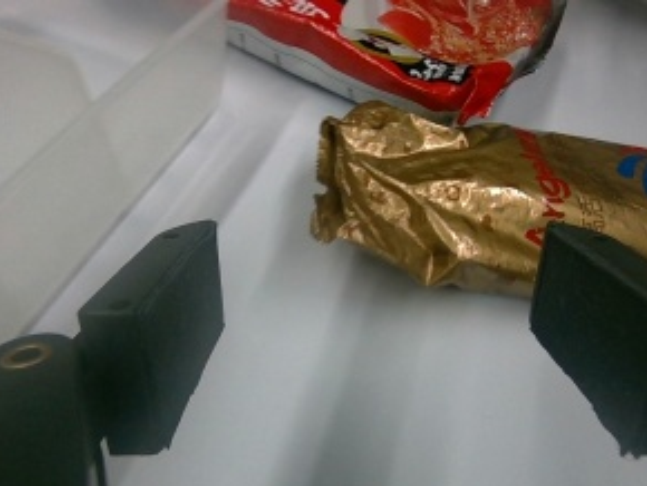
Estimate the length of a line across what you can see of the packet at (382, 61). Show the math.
True span ~ 12.4 cm
Edges: (268, 61), (538, 61)
Span in pixels = 538 - 268 = 270 px
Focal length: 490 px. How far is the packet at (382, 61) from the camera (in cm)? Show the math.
Depth = focal length * true span / span in pixels = 490 * 12.4 / 270 = 22.5 cm
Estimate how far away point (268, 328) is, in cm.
15.7
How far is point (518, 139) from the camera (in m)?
0.187
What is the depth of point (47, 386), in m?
0.065
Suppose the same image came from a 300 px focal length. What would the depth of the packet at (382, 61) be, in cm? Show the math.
Depth = focal length * true span / span in pixels = 300 * 12.4 / 270 = 13.8 cm
